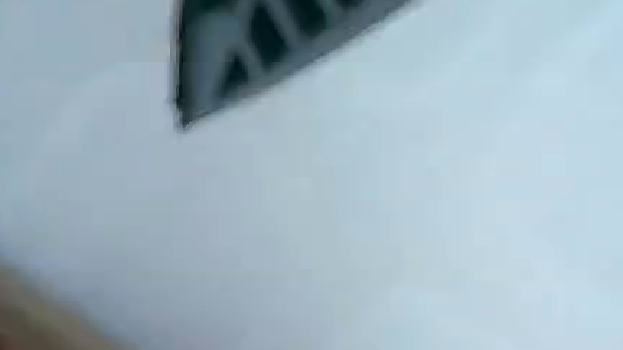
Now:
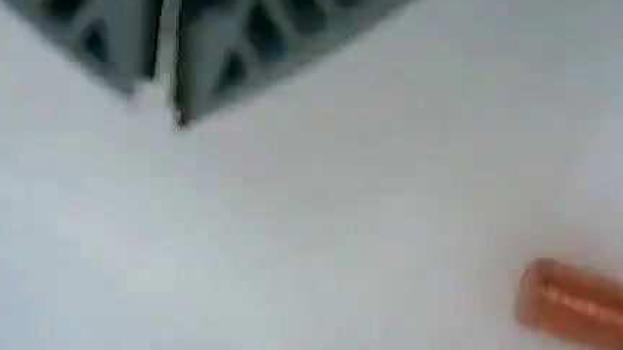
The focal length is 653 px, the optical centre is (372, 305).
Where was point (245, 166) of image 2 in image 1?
out of view
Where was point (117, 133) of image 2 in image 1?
out of view
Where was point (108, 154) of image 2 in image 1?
out of view
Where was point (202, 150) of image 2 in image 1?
out of view
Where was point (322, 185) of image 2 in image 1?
out of view
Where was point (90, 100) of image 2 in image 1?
out of view
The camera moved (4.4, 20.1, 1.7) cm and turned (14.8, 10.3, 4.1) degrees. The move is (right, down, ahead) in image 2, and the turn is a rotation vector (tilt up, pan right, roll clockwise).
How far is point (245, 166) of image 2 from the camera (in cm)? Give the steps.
In image 1: out of view, so can't triangulate
Depth ≈ 22.1 cm
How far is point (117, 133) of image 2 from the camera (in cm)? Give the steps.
In image 1: out of view, so can't triangulate
Depth ≈ 22.4 cm
